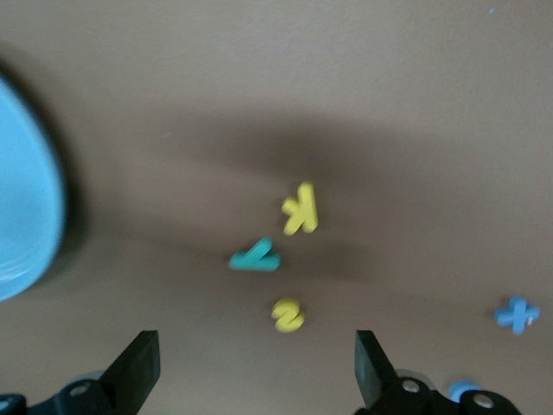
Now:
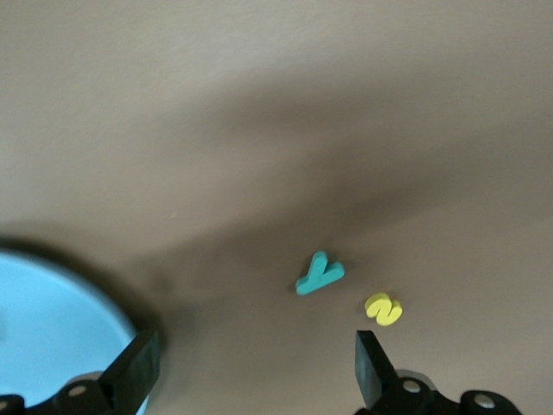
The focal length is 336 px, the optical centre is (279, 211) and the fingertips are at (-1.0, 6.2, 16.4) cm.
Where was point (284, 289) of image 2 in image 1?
[220, 255]
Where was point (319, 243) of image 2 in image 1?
[272, 232]
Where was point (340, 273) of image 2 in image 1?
[274, 266]
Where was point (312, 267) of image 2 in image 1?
[254, 249]
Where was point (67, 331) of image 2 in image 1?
out of view
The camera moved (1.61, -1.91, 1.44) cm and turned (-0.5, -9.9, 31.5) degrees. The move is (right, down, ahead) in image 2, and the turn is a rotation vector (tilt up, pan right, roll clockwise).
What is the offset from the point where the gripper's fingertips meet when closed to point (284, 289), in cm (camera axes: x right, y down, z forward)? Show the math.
Same point in image 1: (220, 255)
Lens distortion: small
Without the rotation = (220, 255) rotated by (0.5, 9.9, -31.5) degrees = (306, 260)
Disparity in y = 260 - 289 = -29 px
Pixels from centre = 260 - 211 = 49 px
Depth = (focal length * move down - pixels from centre * move ahead) / disparity = (336 * (-1.91) - 49 * 1.44) / (-29) = (-641.76 - 70.56) / (-29) = -712.32 / (-29) = 24.6 cm
Right of the camera = (x - centre x) * depth / focal length = (284 - 279) * 24.6 / 336 = 0.4 cm
Down from the camera = (y - centre y) * depth / focal length = (289 - 211) * 24.6 / 336 = 5.7 cm
From the fingertips = (right, down, depth) - fingertips = (0.4, 5.7, 24.6) - (-1.0, 6.2, 16.4) = (1.4, -0.5, 8.2) cm
Would the fingertips close on that exact spot? no
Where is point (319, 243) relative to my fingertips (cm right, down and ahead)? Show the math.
Same point in image 1: (272, 232)
Lens distortion: small
Without the rotation = (272, 232) rotated by (0.5, 9.9, -31.5) degrees = (339, 214)
Disparity in y = 214 - 243 = -29 px
Pixels from centre = 214 - 211 = 3 px
Depth = (focal length * move down - pixels from centre * move ahead) / disparity = (336 * (-1.91) - 3 * 1.44) / (-29) = (-641.76 - 4.32) / (-29) = -646.08 / (-29) = 22.3 cm
Right of the camera = (x - centre x) * depth / focal length = (319 - 279) * 22.3 / 336 = 2.7 cm
Down from the camera = (y - centre y) * depth / focal length = (243 - 211) * 22.3 / 336 = 2.1 cm
From the fingertips = (right, down, depth) - fingertips = (2.7, 2.1, 22.3) - (-1.0, 6.2, 16.4) = (3.7, -4.1, 5.9) cm
Would the fingertips close on that exact spot? no
